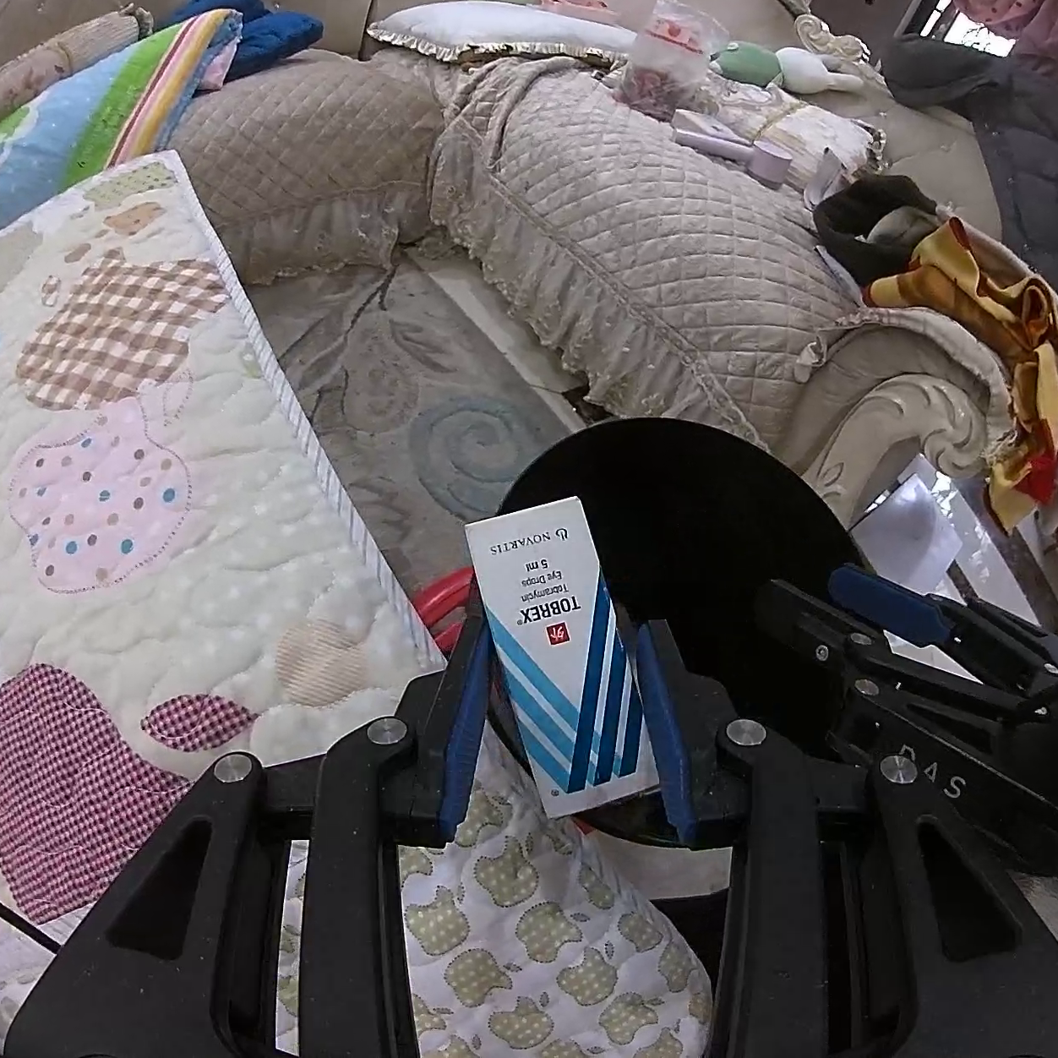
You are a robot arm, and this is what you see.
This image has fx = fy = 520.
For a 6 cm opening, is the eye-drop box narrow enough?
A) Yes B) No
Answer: A
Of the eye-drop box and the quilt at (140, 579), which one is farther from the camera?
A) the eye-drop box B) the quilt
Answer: B
